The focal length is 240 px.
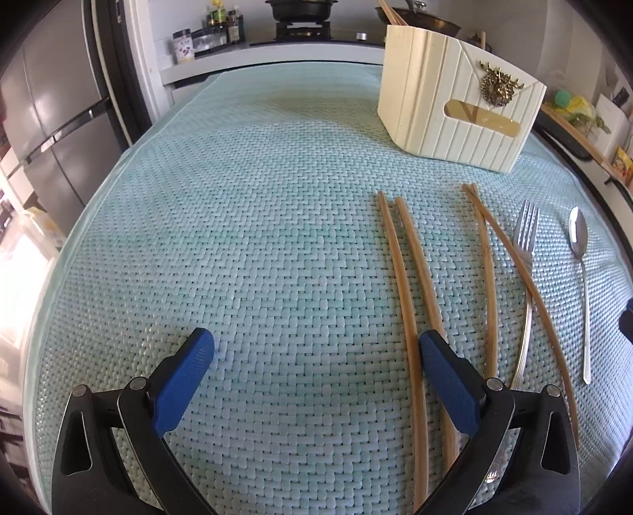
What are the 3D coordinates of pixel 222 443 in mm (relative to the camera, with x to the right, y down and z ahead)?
(-41, 81, 82)

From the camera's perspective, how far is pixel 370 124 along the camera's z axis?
0.785 ft

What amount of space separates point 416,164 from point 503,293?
0.136 metres

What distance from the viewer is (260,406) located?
0.093 metres

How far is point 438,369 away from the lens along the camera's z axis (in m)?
0.085

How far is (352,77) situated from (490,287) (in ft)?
1.484

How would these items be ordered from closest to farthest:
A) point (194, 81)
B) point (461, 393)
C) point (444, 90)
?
point (461, 393) → point (444, 90) → point (194, 81)

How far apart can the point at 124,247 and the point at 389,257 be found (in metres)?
0.188

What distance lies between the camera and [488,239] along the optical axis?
0.143 meters

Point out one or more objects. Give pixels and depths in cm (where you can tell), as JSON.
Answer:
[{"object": "cream utensil holder", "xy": [459, 103], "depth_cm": 15.0}, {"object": "fork", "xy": [524, 253], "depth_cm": 13.9}, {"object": "spoon", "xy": [579, 253]}, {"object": "green mat", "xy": [237, 237], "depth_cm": 14.7}]

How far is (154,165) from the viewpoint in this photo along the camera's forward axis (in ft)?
0.673

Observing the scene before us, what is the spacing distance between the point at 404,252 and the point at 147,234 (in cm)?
18.0

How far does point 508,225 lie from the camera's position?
15.6 cm

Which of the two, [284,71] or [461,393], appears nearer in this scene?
[461,393]

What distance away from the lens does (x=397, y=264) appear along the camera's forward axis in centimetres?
13.4

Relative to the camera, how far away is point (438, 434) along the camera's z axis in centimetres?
8.2

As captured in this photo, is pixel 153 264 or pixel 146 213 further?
pixel 146 213

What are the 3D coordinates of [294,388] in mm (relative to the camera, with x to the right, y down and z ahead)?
(-9, 56, 99)
